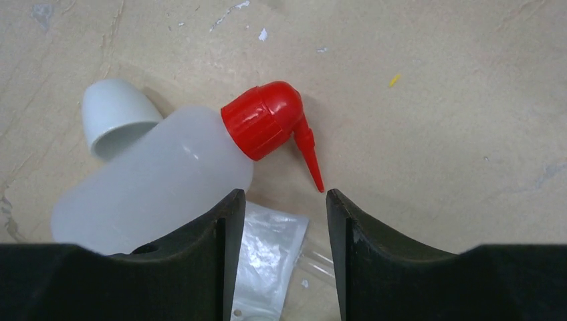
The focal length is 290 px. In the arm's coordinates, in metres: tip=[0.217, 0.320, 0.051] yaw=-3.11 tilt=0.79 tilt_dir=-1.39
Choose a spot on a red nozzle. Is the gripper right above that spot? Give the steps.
Red nozzle: pixel (263, 116)
Spot straight below the gripper: (295, 182)
Gap right in the picture ≈ -0.010 m
Gap up in the picture ≈ 0.040 m
Picture right, in the arm's axes = (cos(yaw), sin(yaw)) = (cos(-3.11), sin(-3.11)) = (-1.000, -0.032)
Picture up, in the arm's axes = (-sin(yaw), cos(yaw)) = (0.032, -1.000)
Move = gap right × picture right + gap up × picture up = -0.010 × (-1.000, -0.032) + 0.040 × (0.032, -1.000) = (0.011, -0.040) m
Goal = tip + move = (0.217, 0.320) + (0.011, -0.040) = (0.228, 0.280) m
Length of the move = √(0.011² + (-0.040)²) = 0.041 m
Lined up (within 0.02 m)? 0.041 ≥ 0.02, so no
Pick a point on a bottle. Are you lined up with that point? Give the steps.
Bottle: pixel (162, 183)
Spot straight below the gripper: (295, 182)
Gap right in the picture ≈ -0.063 m
Gap up in the picture ≈ 0.007 m
Picture right, in the arm's axes = (cos(yaw), sin(yaw)) = (cos(-3.11), sin(-3.11)) = (-1.000, -0.032)
Picture up, in the arm's axes = (-sin(yaw), cos(yaw)) = (0.032, -1.000)
Move = gap right × picture right + gap up × picture up = -0.063 × (-1.000, -0.032) + 0.007 × (0.032, -1.000) = (0.063, -0.005) m
Goal = tip + move = (0.217, 0.320) + (0.063, -0.005) = (0.280, 0.315) m
Length of the move = √(0.063² + (-0.005)²) = 0.063 m
Lined up (within 0.02 m)? 0.063 ≥ 0.02, so no
